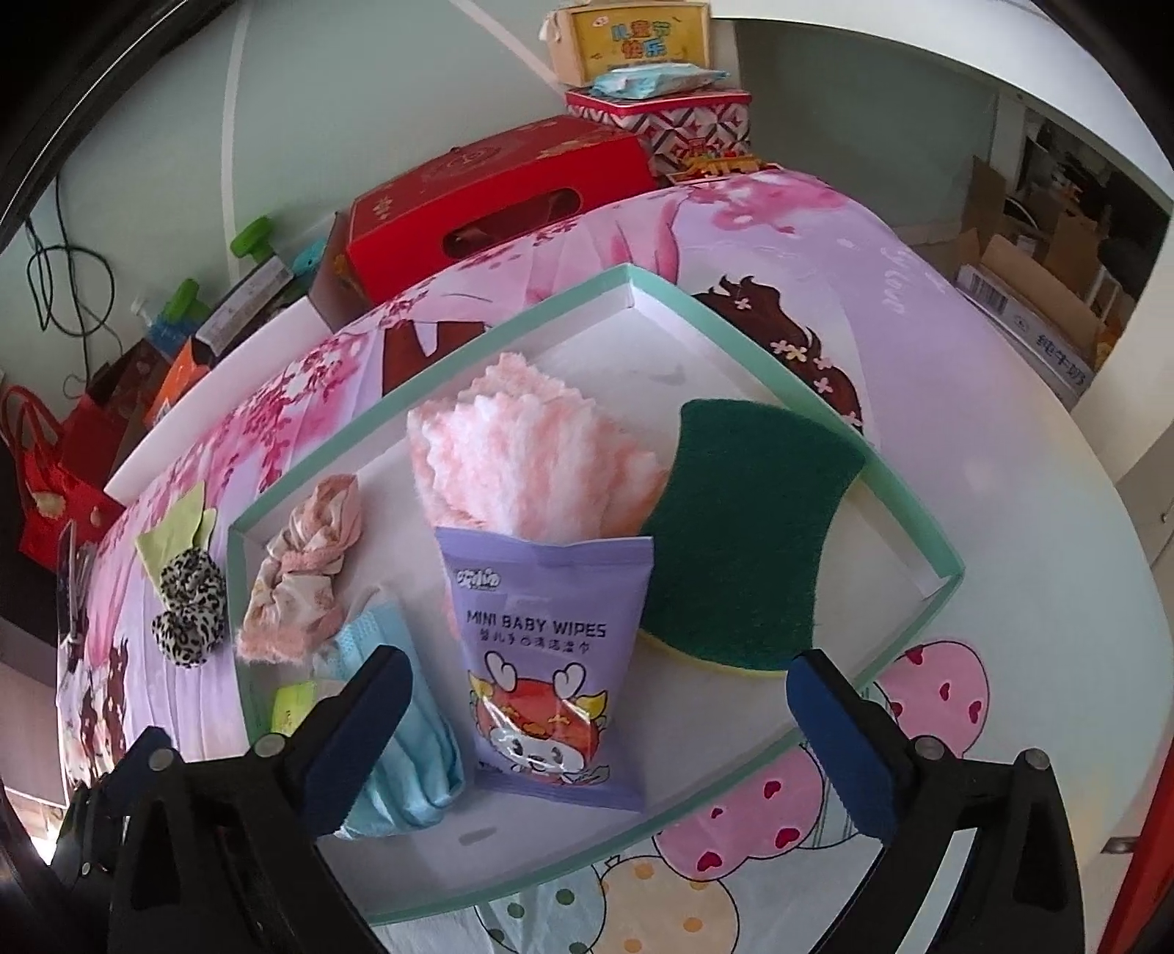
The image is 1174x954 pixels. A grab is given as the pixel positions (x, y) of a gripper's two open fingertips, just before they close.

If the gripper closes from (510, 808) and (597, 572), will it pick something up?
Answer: No

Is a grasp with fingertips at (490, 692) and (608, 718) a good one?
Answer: No

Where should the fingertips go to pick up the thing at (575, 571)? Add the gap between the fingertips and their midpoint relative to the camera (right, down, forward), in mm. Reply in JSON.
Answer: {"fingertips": [[455, 677], [662, 710]], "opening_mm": 73, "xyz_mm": [-14, 58, 140]}

